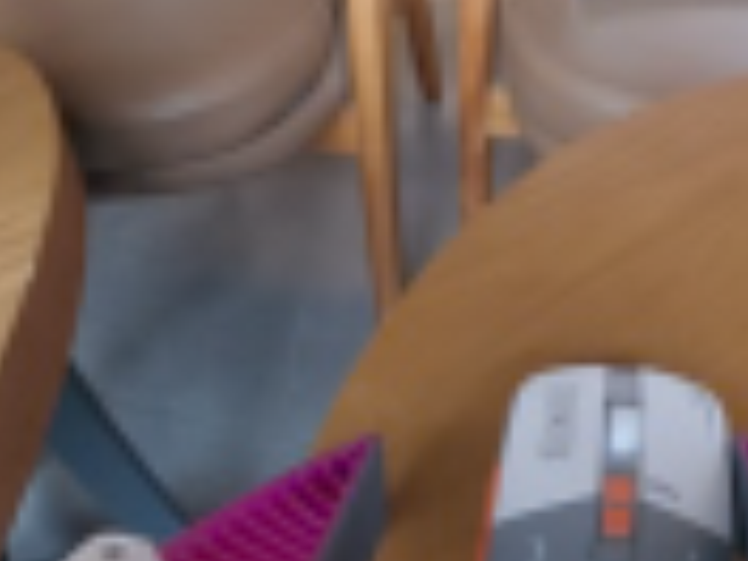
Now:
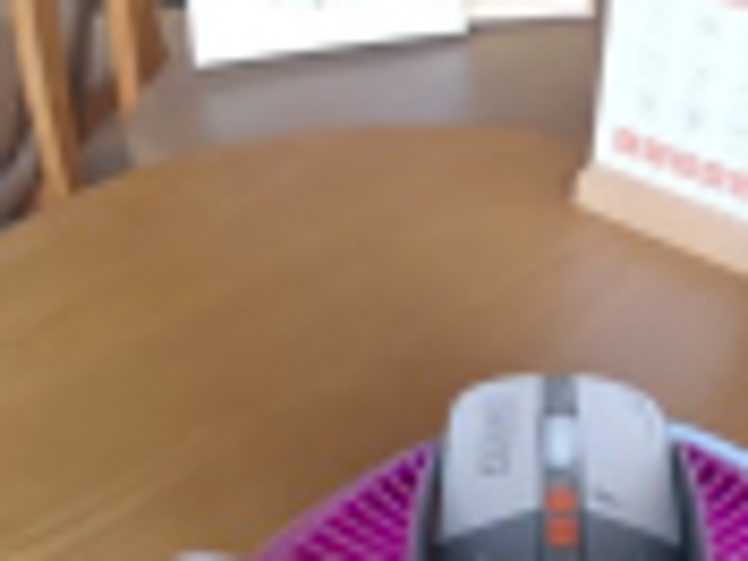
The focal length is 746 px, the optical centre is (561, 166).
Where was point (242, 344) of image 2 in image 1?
out of view
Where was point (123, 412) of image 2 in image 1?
out of view
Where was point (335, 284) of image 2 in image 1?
out of view
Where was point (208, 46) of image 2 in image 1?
out of view
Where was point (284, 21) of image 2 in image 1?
out of view
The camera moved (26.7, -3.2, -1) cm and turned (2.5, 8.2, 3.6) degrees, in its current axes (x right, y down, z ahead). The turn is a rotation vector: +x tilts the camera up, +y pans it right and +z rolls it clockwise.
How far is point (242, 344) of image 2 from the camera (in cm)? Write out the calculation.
Same point in image 1: out of view, so can't triangulate
Estimated depth: about 29.9 cm
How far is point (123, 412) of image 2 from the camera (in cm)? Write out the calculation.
Same point in image 1: out of view, so can't triangulate
Estimated depth: about 26.0 cm
